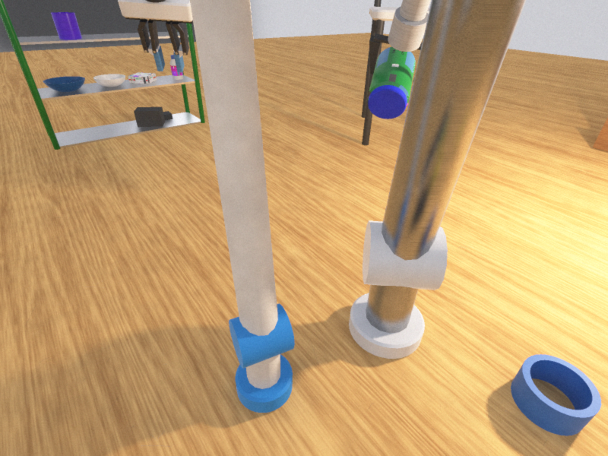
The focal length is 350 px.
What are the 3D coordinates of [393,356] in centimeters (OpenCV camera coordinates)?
(14.6, 20.9, 56.7)

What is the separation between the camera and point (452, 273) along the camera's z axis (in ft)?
2.48

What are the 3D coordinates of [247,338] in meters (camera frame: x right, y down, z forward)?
(-0.069, 0.135, 0.425)

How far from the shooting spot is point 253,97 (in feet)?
1.03

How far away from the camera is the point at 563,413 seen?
0.46 metres

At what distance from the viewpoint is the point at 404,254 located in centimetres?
47.5

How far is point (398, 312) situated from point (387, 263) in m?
0.11

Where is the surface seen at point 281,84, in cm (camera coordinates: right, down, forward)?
(-14.7, -94.1, 227.7)

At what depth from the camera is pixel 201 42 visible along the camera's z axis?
0.29 metres

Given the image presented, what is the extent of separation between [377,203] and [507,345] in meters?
0.51

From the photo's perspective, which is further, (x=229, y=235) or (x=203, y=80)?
(x=229, y=235)

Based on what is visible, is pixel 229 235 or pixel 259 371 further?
pixel 259 371

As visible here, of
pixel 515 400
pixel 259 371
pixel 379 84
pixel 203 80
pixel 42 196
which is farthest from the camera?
pixel 42 196

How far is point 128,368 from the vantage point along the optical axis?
0.55 meters

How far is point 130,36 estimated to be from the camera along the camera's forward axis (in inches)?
51.95

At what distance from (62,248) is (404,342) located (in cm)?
77.2

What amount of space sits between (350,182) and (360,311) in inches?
22.77

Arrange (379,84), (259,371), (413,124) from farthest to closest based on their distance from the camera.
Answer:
(379,84)
(259,371)
(413,124)

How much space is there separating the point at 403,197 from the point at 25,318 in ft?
2.27

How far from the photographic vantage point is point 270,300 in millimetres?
415

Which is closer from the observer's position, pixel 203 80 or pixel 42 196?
pixel 203 80

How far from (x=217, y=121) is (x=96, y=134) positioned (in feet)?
4.49

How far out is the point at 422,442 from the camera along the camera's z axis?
1.535 feet
